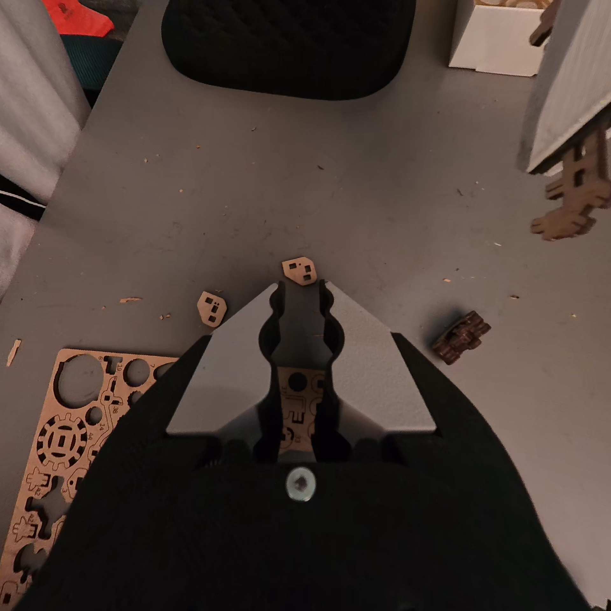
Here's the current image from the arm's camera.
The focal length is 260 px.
Is the point at (478, 104) more in the foreground than the point at (121, 441)?

nope

Estimate the camera's range to the point at (11, 163). In centimeters, please.

about 16.2 cm

Compare the depth of the point at (588, 538) and the point at (26, 89); which is closer to the camera?

the point at (588, 538)

distance from camera to the point at (165, 175) in centimeters?

about 18.1 cm

depth of the point at (65, 404)
In centimeters, please.

about 15.2 cm

What's the length of the vector from the point at (165, 175) to the point at (26, 89) in centimeters?

about 8.9 cm

